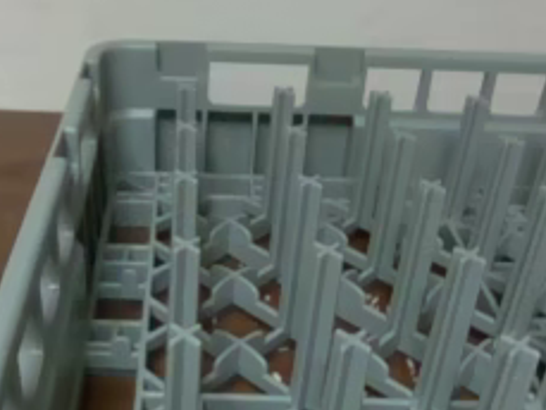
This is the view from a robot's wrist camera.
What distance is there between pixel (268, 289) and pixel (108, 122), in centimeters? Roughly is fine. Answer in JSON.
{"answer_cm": 14}

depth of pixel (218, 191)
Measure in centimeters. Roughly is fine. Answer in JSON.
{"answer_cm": 48}

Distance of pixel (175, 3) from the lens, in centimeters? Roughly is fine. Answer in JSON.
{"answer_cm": 58}

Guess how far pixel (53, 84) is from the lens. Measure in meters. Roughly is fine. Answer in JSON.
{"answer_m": 0.60}

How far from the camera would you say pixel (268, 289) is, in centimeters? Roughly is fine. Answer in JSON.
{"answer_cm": 41}

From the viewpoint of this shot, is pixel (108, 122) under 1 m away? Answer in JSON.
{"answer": true}

